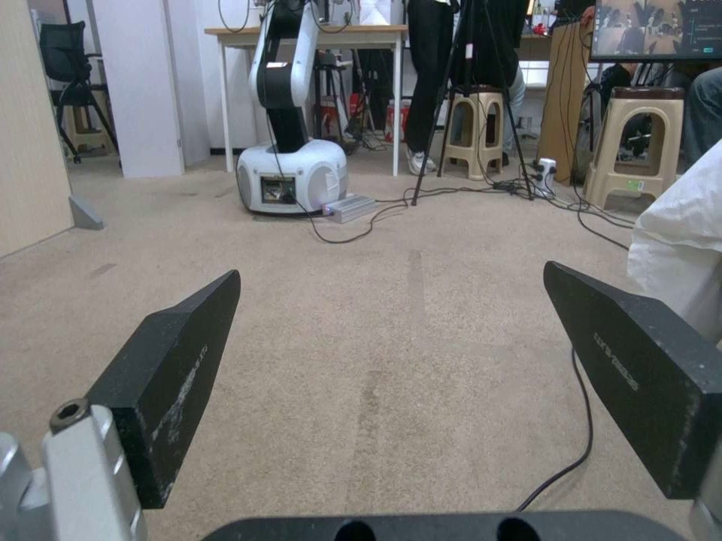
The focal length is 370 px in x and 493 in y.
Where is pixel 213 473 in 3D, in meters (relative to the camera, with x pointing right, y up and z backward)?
(-0.262, -0.266, -0.630)

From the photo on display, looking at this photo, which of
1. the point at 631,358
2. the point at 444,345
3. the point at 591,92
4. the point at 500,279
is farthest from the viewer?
the point at 591,92

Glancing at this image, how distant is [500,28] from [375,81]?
64.96 inches

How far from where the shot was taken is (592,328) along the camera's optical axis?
109mm

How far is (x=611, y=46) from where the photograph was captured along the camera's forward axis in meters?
1.726

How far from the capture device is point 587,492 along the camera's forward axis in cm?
60.2

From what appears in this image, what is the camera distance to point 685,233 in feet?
2.341

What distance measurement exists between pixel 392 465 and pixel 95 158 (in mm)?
3285

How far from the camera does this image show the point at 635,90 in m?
1.691

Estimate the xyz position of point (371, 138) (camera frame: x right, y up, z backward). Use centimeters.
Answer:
(7.6, 89.6, -329.4)

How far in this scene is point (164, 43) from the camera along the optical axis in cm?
218.7

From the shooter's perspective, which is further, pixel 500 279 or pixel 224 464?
pixel 500 279

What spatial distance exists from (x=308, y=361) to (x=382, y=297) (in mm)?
327

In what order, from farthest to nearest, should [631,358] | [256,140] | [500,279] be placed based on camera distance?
[256,140]
[500,279]
[631,358]

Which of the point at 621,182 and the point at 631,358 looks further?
the point at 621,182

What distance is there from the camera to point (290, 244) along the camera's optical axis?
1.461 meters

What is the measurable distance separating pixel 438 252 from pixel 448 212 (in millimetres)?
428

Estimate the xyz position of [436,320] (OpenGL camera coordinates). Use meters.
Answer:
(0.205, -0.105, -1.025)

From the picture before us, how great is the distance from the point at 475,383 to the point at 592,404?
23.7 centimetres

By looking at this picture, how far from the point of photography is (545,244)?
4.784ft

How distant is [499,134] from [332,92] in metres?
1.380

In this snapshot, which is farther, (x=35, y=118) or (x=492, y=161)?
(x=492, y=161)

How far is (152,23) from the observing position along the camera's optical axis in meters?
2.150
